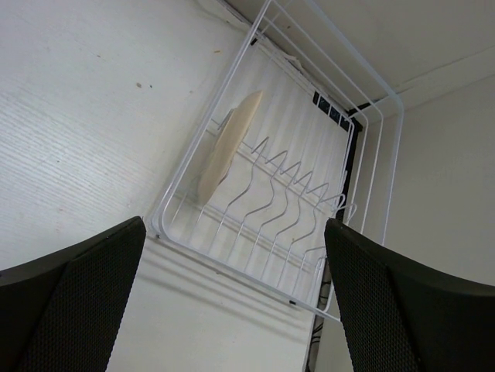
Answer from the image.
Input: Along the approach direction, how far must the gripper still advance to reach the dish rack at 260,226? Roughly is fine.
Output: Still 17 cm.
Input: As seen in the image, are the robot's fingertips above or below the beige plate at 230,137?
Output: The robot's fingertips appear below the beige plate at 230,137 in the image.
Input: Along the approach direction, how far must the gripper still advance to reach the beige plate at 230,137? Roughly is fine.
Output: Still 14 cm.
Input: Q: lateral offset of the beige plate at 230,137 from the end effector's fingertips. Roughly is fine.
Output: Best guess: 1 cm left.
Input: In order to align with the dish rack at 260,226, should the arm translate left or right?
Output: It's right for the dish rack at 260,226.
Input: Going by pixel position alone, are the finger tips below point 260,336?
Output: No.
